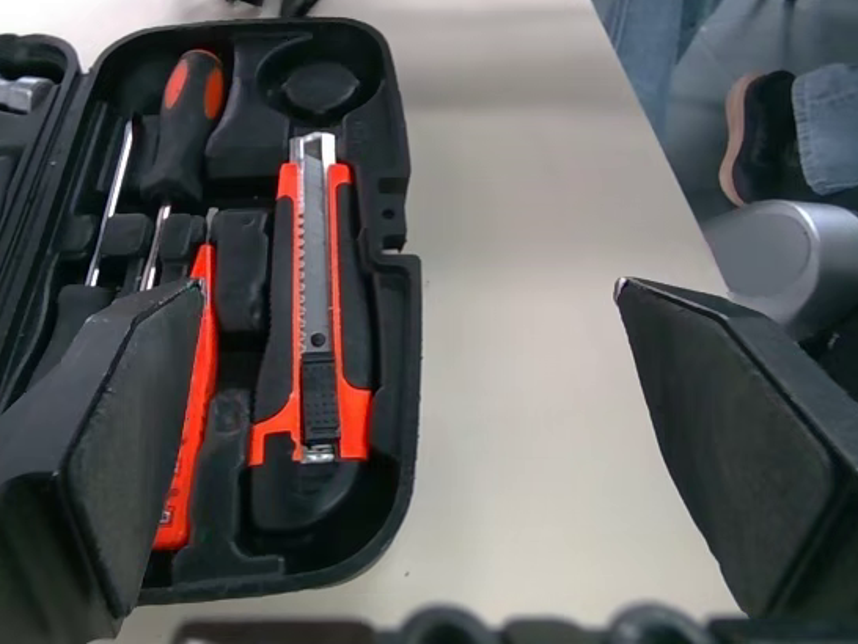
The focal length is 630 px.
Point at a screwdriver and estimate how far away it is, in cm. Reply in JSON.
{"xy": [194, 90], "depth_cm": 27.5}
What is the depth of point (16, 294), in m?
0.217
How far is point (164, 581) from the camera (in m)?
0.171
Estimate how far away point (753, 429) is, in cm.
6.9
